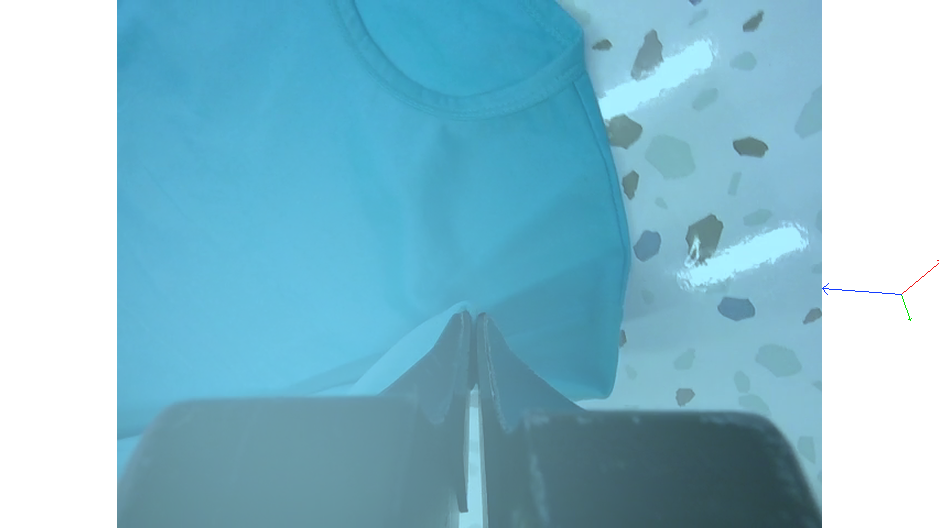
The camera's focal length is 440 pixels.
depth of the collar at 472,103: 22 cm.
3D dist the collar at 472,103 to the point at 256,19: 15 cm.
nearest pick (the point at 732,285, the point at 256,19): The point at 732,285.
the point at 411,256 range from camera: 25 cm.
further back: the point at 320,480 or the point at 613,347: The point at 613,347.
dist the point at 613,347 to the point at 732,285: 6 cm.
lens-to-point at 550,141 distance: 22 cm.
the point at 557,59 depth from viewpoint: 20 cm.
